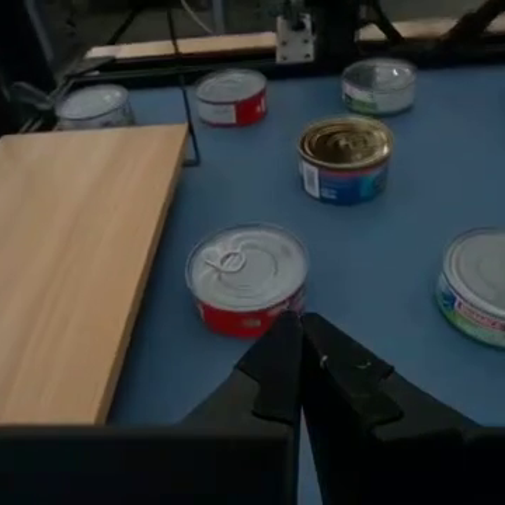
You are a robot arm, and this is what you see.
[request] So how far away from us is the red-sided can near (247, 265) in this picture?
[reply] 12.5 in.
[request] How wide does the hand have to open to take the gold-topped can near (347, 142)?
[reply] 2.9 in.
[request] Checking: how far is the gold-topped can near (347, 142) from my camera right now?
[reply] 15.9 in.
